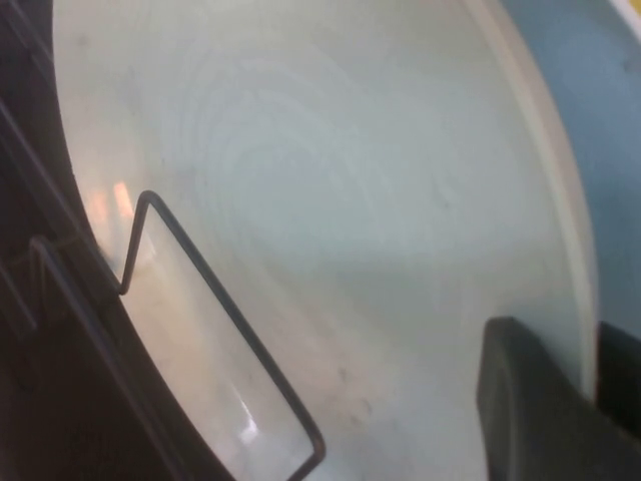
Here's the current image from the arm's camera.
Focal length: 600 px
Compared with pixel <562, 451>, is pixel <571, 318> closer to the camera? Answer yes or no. No
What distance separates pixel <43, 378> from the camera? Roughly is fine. 21 cm
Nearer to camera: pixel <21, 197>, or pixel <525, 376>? Pixel <525, 376>
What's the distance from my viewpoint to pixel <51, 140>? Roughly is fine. 25 cm
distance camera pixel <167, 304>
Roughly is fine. 22 cm
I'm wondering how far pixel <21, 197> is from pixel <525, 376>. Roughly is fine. 21 cm
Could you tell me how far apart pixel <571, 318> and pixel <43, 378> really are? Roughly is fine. 17 cm
